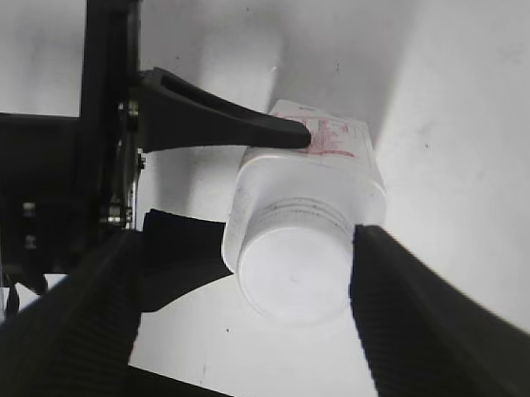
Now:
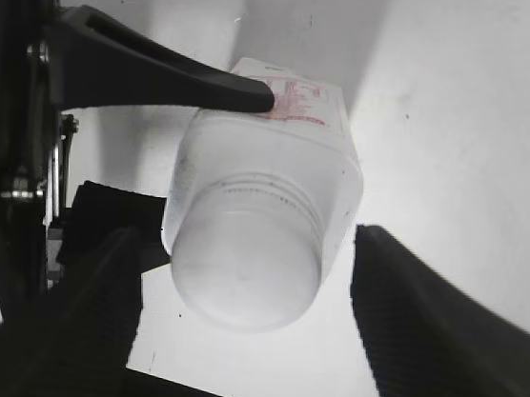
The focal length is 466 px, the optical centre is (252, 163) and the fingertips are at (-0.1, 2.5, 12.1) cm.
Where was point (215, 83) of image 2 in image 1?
[261, 125]
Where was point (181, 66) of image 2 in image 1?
[234, 113]
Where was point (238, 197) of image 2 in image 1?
[287, 217]
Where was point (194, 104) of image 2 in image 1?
[246, 143]
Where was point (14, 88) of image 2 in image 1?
[109, 136]
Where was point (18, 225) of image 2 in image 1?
[105, 245]
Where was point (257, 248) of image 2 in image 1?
[304, 258]
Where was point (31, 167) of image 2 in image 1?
[122, 197]
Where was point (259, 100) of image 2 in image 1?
[297, 137]
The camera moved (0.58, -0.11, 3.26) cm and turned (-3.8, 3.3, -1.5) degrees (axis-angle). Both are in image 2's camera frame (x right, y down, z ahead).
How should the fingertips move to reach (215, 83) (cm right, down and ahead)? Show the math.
In image 1: (261, 125)
Lens distortion: small, but the shift is too small to rely on once the turn is undone
Estimated depth ~ 15.1 cm
Right of the camera = (x - centre x) * depth / focal length = (215 - 252) * 15.1 / 466 = -1.2 cm
Down from the camera = (y - centre y) * depth / focal length = (83 - 163) * 15.1 / 466 = -2.6 cm
Offset = (right, down, depth) - fingertips = (-1.2, -2.6, 15.1) - (-0.1, 2.5, 12.1) = (-1.1, -5.1, 3.0) cm
Between the fingers? no
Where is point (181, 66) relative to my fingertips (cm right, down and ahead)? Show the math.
In image 1: (234, 113)
Lens distortion: small
Without the rotation = (234, 113) rotated by (3.8, -3.3, 1.5) degrees = (208, 80)
Disparity in x = 208 - 181 = 27 px
Pixels from centre = 208 - 252 = -44 px
Depth = (focal length * move right - pixels from centre * move ahead) / disparity = (466 * 0.58 - (-44) * 3.26) / 27 = (270.28 - (-143.44)) / 27 = 413.72 / 27 = 15.3 cm
Right of the camera = (x - centre x) * depth / focal length = (181 - 252) * 15.3 / 466 = -2.3 cm
Down from the camera = (y - centre y) * depth / focal length = (66 - 163) * 15.3 / 466 = -3.2 cm
Offset = (right, down, depth) - fingertips = (-2.3, -3.2, 15.3) - (-0.1, 2.5, 12.1) = (-2.2, -5.7, 3.2) cm
Between the fingers? no
